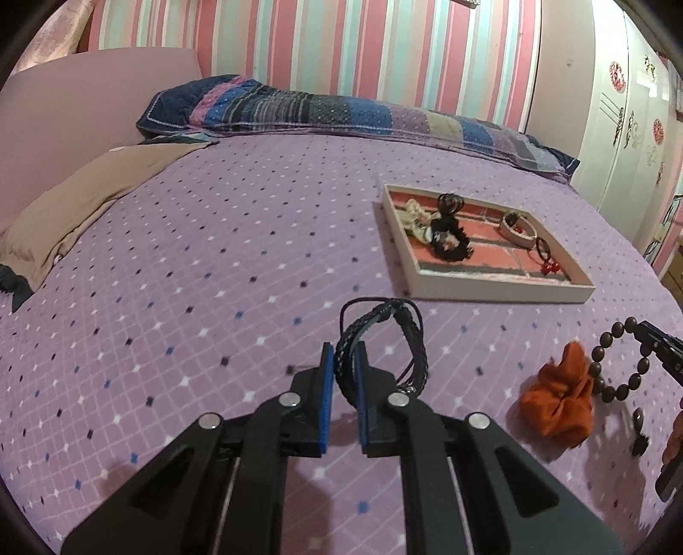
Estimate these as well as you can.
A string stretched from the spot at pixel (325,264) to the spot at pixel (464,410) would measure 211 millimeters.
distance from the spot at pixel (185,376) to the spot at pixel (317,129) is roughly 975 millimeters
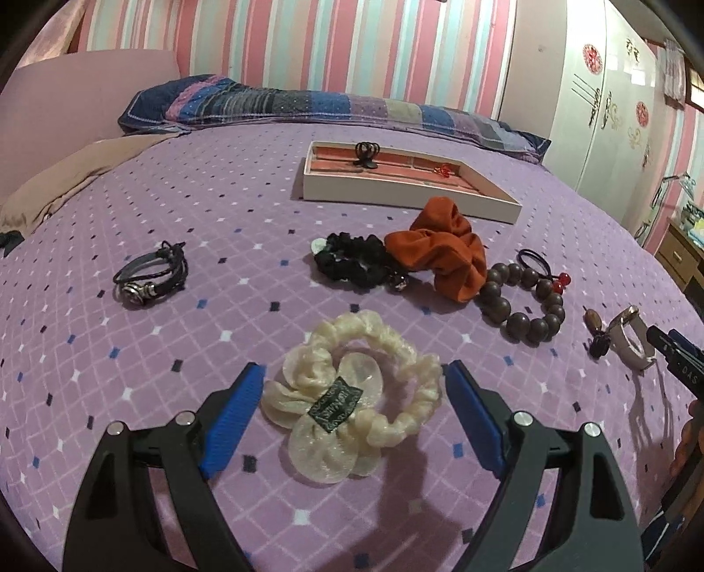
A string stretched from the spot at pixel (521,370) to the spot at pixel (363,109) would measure 1163 millimeters.
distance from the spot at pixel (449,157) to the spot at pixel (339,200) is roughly 561 millimeters
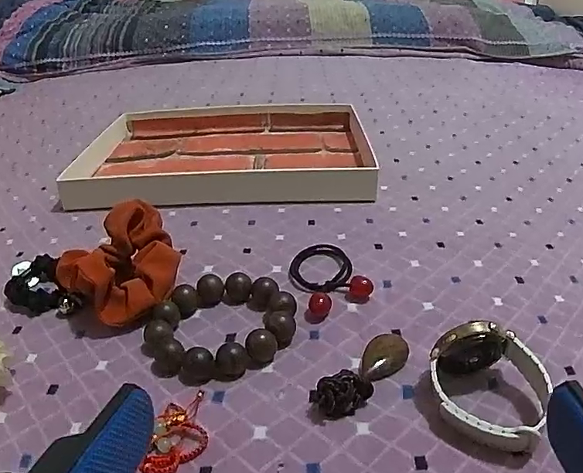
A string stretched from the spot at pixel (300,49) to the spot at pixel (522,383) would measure 1128 millimeters.
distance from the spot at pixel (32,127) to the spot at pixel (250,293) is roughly 674 millimeters
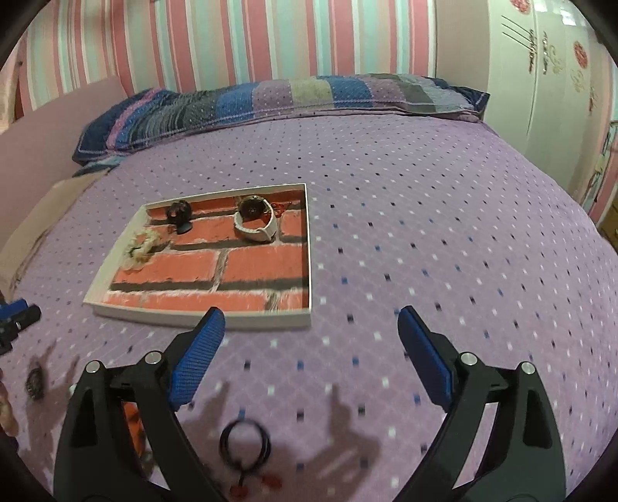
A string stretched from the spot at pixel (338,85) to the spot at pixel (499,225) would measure 855 millimeters.
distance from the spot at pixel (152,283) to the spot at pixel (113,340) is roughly 107 millimeters
